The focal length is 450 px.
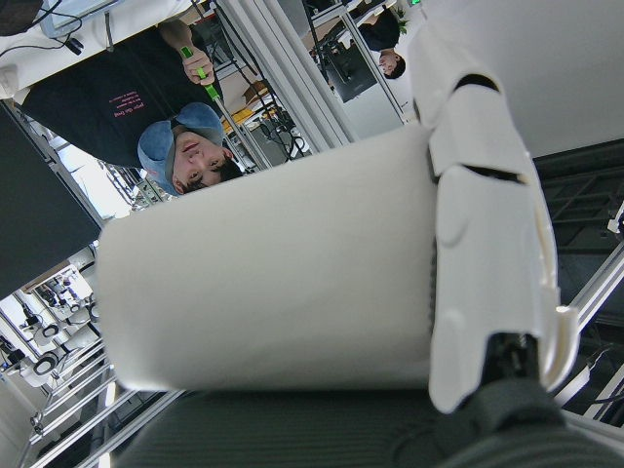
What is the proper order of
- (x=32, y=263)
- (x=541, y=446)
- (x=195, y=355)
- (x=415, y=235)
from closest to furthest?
1. (x=541, y=446)
2. (x=415, y=235)
3. (x=195, y=355)
4. (x=32, y=263)

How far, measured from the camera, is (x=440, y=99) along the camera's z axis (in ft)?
0.339

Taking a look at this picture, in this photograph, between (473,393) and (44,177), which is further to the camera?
(44,177)

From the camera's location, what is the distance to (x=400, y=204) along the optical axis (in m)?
0.105

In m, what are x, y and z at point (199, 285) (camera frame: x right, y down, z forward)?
(-0.030, 0.012, 0.118)

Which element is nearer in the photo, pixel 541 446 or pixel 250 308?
pixel 541 446

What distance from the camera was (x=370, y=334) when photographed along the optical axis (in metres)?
0.108

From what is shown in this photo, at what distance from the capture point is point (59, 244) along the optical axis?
639 millimetres

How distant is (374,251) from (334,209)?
14 millimetres

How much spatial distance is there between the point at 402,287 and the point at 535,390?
3.5 cm

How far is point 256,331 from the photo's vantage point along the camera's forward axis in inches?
4.51

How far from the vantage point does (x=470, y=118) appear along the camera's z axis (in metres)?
0.094

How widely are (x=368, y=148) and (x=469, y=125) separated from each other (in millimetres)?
28

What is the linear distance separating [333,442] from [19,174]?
691 mm

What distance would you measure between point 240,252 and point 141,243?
34 mm

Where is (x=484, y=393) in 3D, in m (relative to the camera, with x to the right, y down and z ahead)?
(0.031, 0.028, 0.081)

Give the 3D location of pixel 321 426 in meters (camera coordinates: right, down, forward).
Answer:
(0.002, 0.048, 0.115)

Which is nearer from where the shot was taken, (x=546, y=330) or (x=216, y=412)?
(x=546, y=330)

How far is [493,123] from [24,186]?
2.313 ft

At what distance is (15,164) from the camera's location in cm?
64.0

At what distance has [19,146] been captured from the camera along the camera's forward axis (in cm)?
65.0

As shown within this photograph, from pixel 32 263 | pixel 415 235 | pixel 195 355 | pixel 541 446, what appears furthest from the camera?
pixel 32 263

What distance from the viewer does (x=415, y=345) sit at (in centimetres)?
10.8
